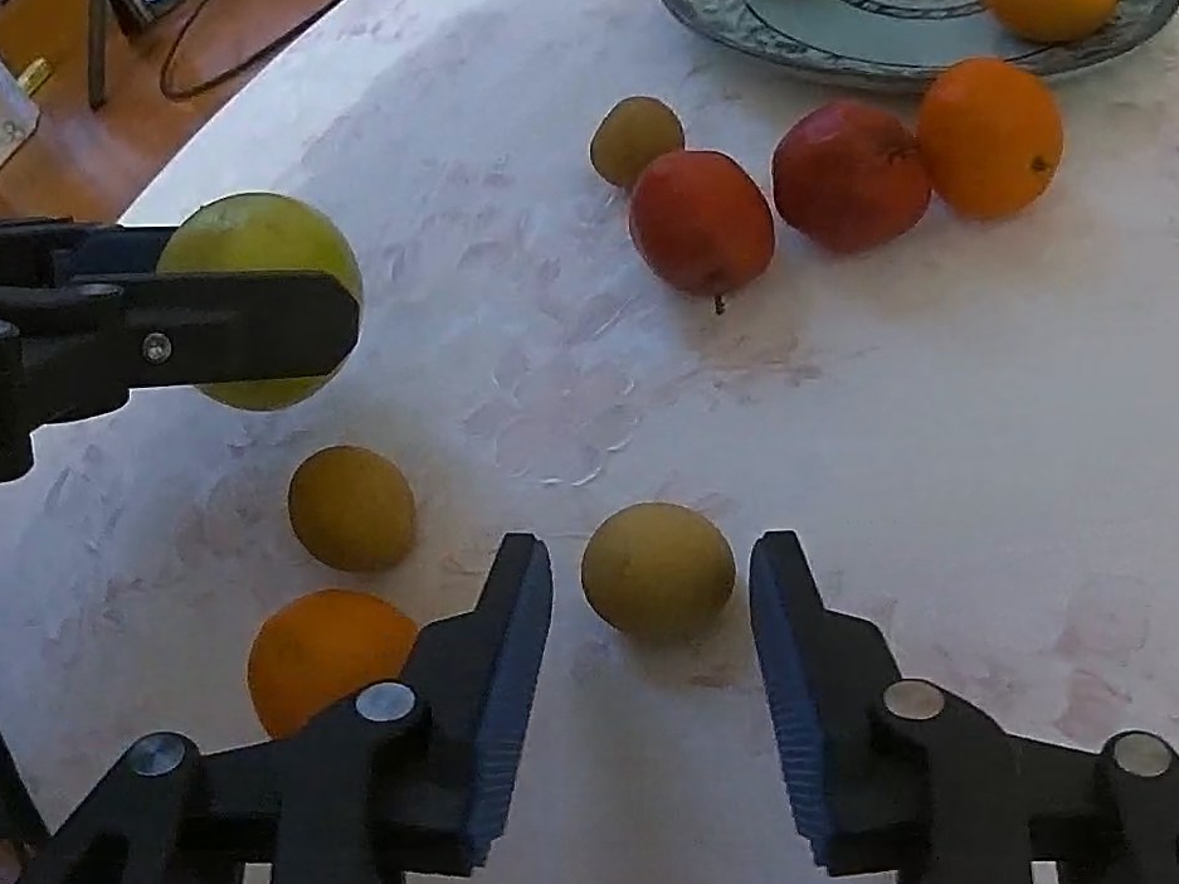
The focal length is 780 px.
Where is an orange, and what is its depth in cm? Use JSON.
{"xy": [990, 132], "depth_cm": 14.7}
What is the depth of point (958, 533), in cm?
13.0
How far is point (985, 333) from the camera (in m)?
0.151
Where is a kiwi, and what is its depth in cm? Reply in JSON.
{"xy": [641, 126], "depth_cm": 18.7}
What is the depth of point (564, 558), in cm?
14.7
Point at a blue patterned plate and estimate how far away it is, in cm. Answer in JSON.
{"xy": [886, 24], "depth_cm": 21.2}
